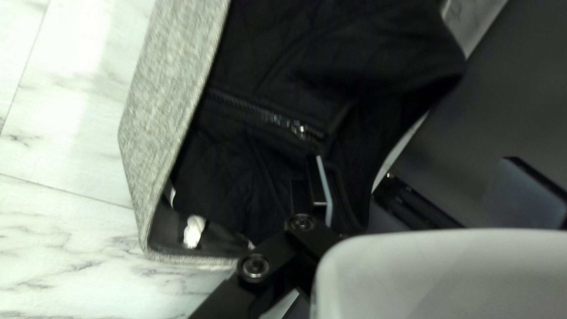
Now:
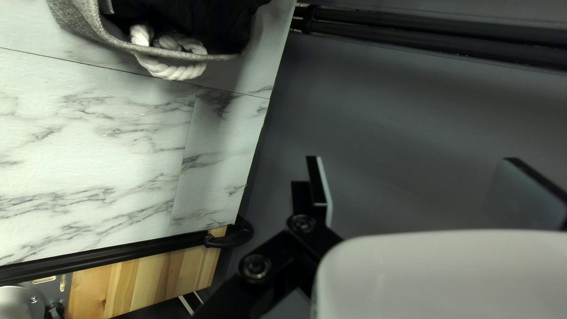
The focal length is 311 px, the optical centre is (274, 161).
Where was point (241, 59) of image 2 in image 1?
hidden
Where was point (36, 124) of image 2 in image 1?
[79, 257]
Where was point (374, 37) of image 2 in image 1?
hidden
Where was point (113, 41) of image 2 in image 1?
[164, 252]
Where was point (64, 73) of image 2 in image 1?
[122, 219]
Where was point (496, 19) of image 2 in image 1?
out of view
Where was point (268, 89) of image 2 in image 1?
hidden
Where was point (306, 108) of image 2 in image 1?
hidden
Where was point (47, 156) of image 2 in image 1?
[78, 285]
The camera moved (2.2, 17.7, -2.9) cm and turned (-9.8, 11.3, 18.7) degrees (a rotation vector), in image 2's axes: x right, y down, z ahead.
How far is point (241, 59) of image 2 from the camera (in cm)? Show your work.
Match in image 1: hidden, so can't triangulate
Depth by eye ≈ 51.6 cm
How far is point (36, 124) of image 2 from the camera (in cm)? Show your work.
Match in image 1: (79, 257)
Lens distortion: small
Corrected for the turn = (79, 257) rotated by (9.8, -11.3, -18.7) degrees = (36, 283)
Parallax in y = 283 - 124 = 159 px
Pixels from centre = 283 - 161 = 122 px
Depth = (focal length × move down - pixels from centre × move ahead) / parallax = (311 × 17.7 - 122 × (-2.9)) / 159 = (5504.7 - (-353.8)) / 159 = 5858.5 / 159 = 36.8 cm
